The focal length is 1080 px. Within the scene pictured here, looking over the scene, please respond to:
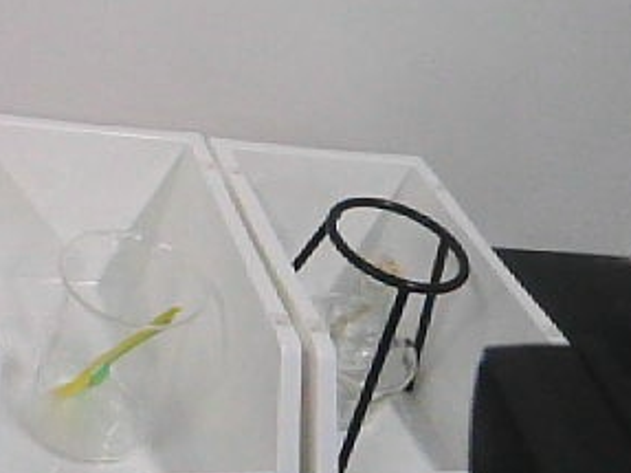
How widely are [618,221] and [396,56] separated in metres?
0.289

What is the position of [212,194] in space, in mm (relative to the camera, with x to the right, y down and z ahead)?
(-59, -23, 613)

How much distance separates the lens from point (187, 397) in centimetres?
57.1

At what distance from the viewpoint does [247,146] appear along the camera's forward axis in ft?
2.214

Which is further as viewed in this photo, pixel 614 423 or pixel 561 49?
pixel 561 49

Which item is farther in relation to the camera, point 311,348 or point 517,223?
point 517,223

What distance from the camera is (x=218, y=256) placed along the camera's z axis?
1.917ft

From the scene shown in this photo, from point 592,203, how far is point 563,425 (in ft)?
2.755

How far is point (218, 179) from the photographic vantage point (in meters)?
0.628

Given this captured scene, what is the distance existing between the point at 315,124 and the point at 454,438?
239 mm

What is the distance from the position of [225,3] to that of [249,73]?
5.8 cm

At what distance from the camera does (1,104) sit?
0.670 meters

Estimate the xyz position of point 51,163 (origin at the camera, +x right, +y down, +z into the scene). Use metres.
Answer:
(-0.155, -0.042, 0.628)

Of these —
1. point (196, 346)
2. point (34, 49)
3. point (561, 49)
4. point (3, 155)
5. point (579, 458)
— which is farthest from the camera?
point (561, 49)

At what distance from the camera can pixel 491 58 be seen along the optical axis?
785mm

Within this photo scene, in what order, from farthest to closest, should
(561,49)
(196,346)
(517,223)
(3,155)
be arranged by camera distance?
(517,223) → (561,49) → (3,155) → (196,346)

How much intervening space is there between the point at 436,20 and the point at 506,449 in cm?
67.0

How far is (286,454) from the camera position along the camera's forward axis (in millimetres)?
518

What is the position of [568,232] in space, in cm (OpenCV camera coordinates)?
(20.7, -0.5, 92.6)

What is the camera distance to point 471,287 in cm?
65.5

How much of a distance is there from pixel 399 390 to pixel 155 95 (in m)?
0.244

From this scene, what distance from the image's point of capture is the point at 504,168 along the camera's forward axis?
0.856 meters

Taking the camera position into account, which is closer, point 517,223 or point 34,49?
point 34,49
